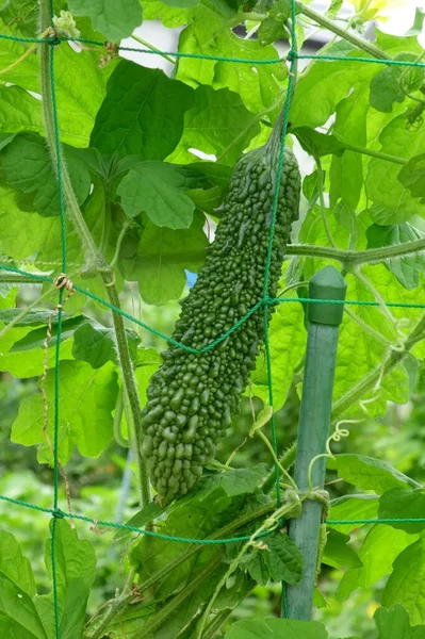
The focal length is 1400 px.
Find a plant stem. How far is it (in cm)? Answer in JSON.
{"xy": [128, 386], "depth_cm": 94.7}
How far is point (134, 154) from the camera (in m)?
0.947
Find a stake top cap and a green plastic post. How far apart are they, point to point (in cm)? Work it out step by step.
Stake top cap: pixel (327, 291), depth ≈ 89.1 cm
Green plastic post: pixel (313, 426), depth ≈ 90.1 cm
Gap in the image plane ≈ 8.7 cm
Depth gap = 90.1 - 89.1 = 1.0 cm
Distance = sqrt(gap in the image plane^2 + depth gap^2) = sqrt(8.7^2 + 1.0^2) = 8.8 cm
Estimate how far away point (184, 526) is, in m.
0.957
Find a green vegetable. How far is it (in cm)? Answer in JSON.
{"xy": [213, 312], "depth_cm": 90.5}
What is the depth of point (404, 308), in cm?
109.4
